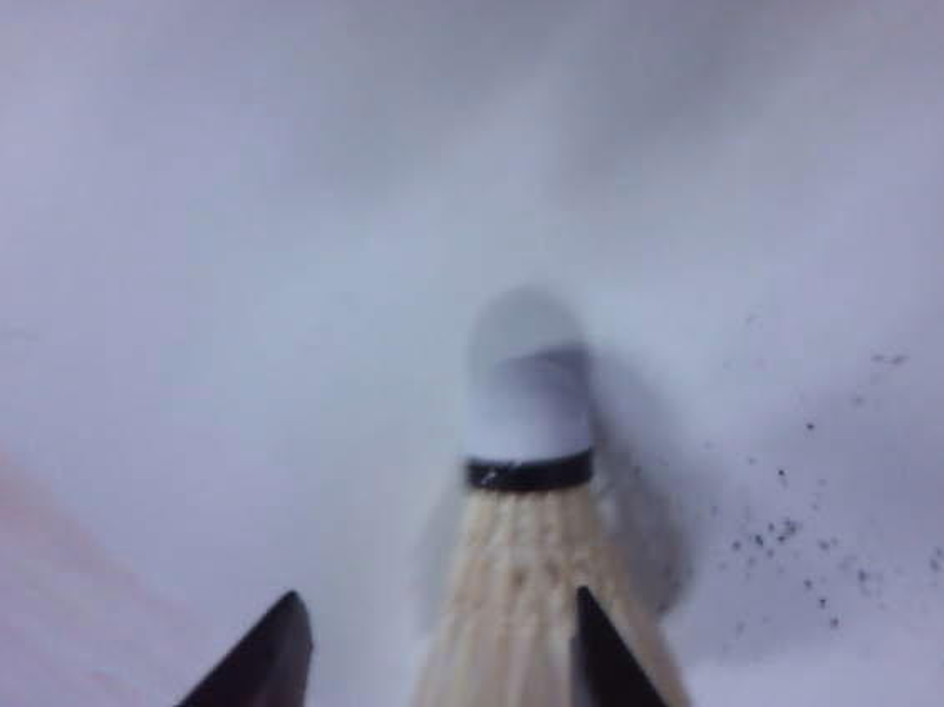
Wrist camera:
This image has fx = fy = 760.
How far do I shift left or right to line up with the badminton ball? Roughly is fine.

right by 7 mm

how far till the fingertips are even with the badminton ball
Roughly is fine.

69 mm

